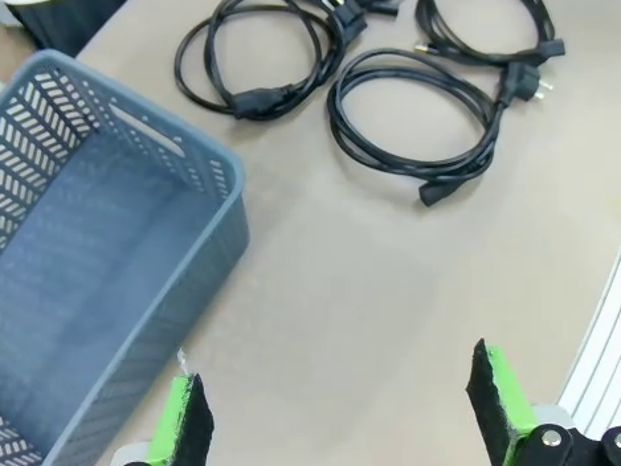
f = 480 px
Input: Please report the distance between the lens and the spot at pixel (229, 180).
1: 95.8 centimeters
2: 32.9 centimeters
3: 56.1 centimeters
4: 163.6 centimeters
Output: 2: 32.9 centimeters
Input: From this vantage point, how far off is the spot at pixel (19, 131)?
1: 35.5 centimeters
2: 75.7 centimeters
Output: 1: 35.5 centimeters
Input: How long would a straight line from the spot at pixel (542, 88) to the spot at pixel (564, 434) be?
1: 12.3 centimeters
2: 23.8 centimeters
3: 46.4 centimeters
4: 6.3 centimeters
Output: 3: 46.4 centimeters
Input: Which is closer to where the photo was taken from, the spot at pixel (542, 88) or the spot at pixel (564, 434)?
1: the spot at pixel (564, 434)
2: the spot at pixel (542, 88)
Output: 1: the spot at pixel (564, 434)
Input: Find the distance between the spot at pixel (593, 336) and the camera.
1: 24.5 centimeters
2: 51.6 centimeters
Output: 2: 51.6 centimeters
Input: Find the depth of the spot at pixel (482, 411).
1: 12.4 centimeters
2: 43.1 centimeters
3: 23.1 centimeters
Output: 1: 12.4 centimeters
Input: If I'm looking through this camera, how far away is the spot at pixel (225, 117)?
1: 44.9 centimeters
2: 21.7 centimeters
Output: 1: 44.9 centimeters
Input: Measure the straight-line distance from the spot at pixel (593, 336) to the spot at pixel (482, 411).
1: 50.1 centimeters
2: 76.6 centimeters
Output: 1: 50.1 centimeters
